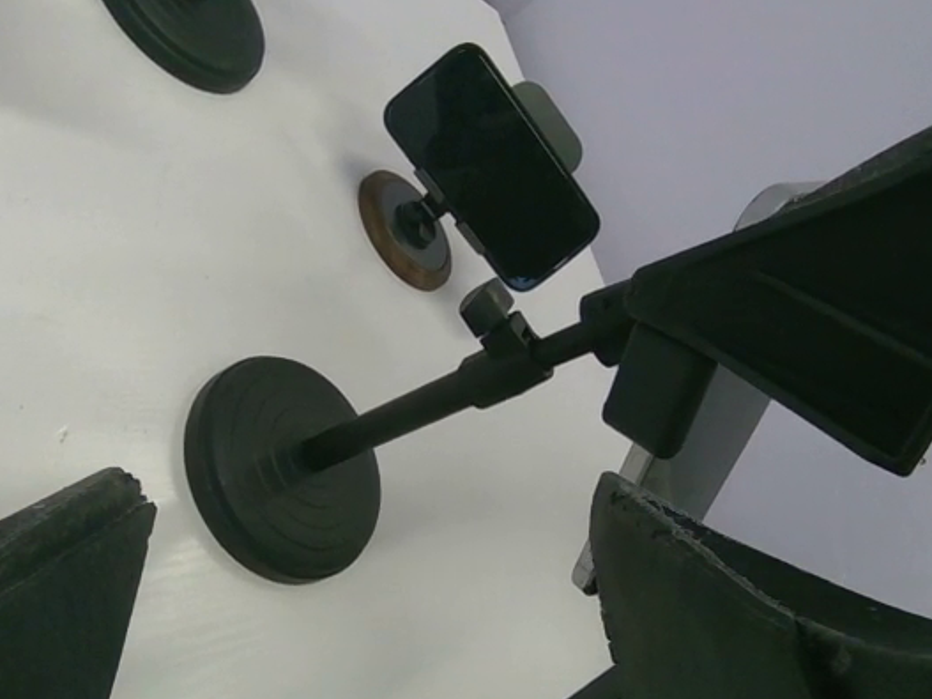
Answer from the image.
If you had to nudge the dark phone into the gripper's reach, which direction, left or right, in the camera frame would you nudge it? Left.
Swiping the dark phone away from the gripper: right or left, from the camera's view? Right.
